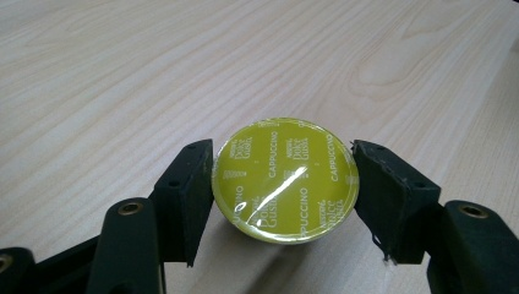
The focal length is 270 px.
- the yellow-green Dolce Gusto cappuccino capsule span across: 0.045 m
- measured depth of the yellow-green Dolce Gusto cappuccino capsule: 0.082 m
